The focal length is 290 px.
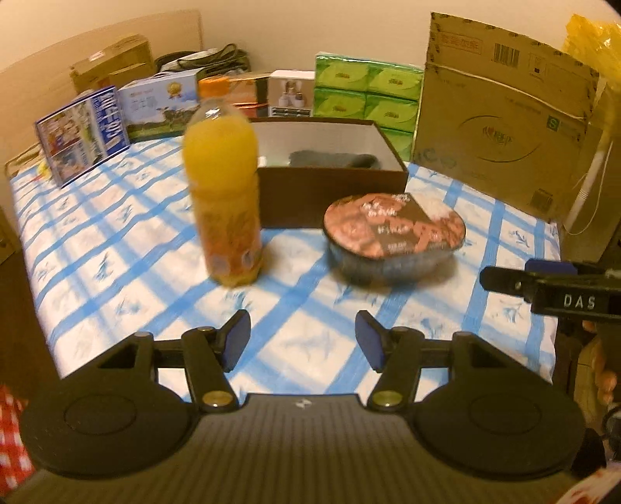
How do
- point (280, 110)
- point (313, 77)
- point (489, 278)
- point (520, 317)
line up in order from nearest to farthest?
point (489, 278) < point (520, 317) < point (313, 77) < point (280, 110)

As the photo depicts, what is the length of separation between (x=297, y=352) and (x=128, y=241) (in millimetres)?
369

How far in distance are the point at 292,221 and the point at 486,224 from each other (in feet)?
1.320

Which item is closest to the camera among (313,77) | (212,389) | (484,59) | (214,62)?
(212,389)

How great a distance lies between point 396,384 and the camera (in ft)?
0.215

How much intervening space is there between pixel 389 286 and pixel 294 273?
0.462 ft

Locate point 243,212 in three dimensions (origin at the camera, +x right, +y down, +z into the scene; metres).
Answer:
(-0.069, -0.039, 0.334)

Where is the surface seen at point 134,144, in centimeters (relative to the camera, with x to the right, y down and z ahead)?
(-56.2, -33.6, 80.8)

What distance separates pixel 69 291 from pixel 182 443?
501 millimetres

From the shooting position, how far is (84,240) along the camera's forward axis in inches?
18.32

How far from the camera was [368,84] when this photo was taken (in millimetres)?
618

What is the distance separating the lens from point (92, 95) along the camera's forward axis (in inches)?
23.72

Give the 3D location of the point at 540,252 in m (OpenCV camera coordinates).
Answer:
(0.497, 0.016, 0.455)

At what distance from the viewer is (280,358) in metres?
0.328

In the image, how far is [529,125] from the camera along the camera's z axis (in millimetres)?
442

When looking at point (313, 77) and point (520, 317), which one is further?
point (313, 77)

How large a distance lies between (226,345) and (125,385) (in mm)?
44

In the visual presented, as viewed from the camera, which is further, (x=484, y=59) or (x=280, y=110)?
(x=280, y=110)

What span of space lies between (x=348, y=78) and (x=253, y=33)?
3.613 ft

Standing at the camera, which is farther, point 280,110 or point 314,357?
point 280,110

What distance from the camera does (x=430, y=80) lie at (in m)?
0.542

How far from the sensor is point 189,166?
28.8 cm

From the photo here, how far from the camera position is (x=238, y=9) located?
4.030 feet
